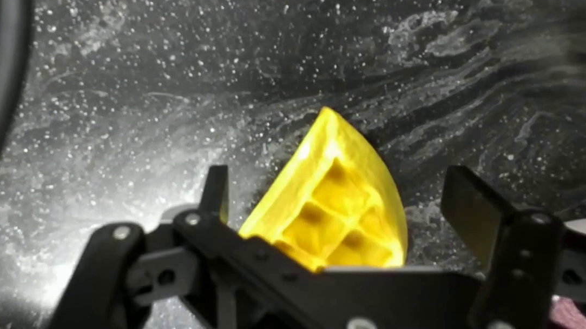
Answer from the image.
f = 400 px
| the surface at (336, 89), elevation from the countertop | 0 inches |
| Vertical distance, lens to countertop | 7 inches |
